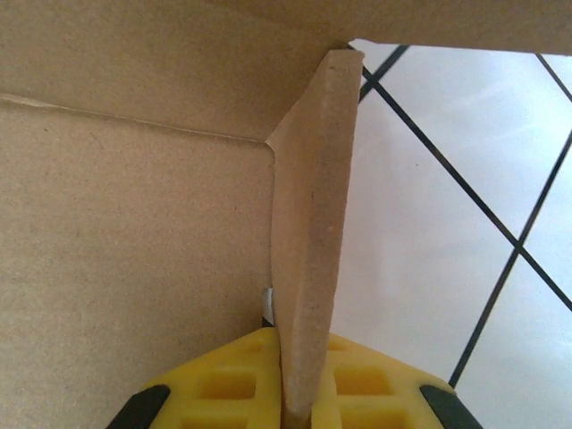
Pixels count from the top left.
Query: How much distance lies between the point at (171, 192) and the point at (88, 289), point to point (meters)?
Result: Looks like 0.033 m.
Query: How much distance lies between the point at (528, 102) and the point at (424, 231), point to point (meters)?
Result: Looks like 0.102 m.
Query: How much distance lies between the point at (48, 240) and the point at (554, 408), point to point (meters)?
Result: Looks like 0.203 m.
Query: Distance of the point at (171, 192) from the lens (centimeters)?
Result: I'd say 10.1 cm.
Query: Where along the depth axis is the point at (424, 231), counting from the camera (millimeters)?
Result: I'd say 139 mm.
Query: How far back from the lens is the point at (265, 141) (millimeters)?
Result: 110 mm, roughly.
